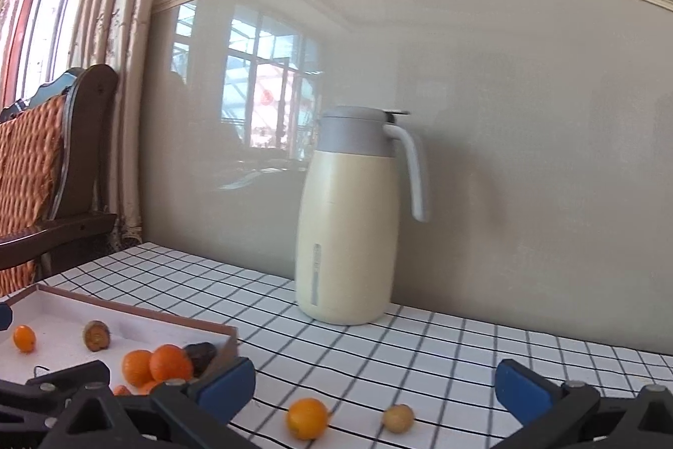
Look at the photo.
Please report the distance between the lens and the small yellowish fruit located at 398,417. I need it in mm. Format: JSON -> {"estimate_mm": 299}
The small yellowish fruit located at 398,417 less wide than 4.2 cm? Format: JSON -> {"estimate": true}
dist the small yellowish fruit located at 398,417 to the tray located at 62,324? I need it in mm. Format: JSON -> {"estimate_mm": 439}
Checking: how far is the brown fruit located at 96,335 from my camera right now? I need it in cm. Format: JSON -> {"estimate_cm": 33.1}
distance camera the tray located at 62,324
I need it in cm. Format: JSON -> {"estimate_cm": 35.8}
